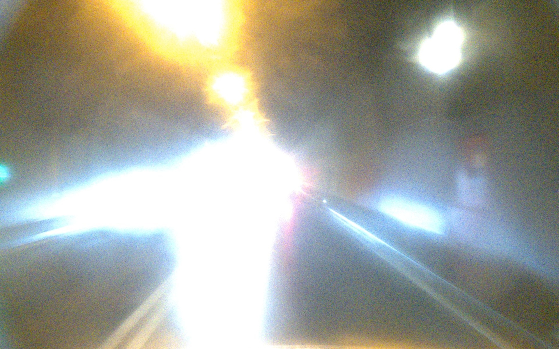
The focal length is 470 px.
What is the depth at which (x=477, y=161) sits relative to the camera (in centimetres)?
909

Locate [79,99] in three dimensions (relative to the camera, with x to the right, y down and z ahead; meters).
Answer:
(-6.64, -2.23, 15.28)

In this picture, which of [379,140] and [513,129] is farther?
[379,140]

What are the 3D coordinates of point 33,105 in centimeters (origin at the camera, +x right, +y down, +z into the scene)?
(-667, -169, 1252)

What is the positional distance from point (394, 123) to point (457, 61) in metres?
5.65

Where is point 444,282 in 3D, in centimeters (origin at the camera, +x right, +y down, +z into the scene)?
(224, 148, 658)

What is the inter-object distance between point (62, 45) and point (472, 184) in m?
10.7

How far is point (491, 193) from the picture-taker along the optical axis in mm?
8267

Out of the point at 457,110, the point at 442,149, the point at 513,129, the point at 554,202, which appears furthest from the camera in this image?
the point at 442,149

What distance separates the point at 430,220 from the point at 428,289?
4.59 metres

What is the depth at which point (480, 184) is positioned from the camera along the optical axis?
9.17 metres

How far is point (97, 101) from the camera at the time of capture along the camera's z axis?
660 inches

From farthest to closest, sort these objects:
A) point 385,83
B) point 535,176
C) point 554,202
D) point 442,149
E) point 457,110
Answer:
point 385,83 > point 442,149 > point 457,110 > point 535,176 > point 554,202

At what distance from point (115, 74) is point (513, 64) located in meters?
13.4

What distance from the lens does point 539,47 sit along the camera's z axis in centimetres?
672

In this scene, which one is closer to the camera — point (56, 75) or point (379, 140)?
point (56, 75)

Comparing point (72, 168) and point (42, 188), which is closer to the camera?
point (42, 188)

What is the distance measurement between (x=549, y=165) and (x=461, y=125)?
3.33 m

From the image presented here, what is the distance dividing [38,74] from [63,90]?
5.92ft

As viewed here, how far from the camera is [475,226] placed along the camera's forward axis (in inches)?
349

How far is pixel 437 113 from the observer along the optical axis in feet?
36.3

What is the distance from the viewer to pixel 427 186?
11.8 meters

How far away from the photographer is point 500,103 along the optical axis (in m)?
8.03
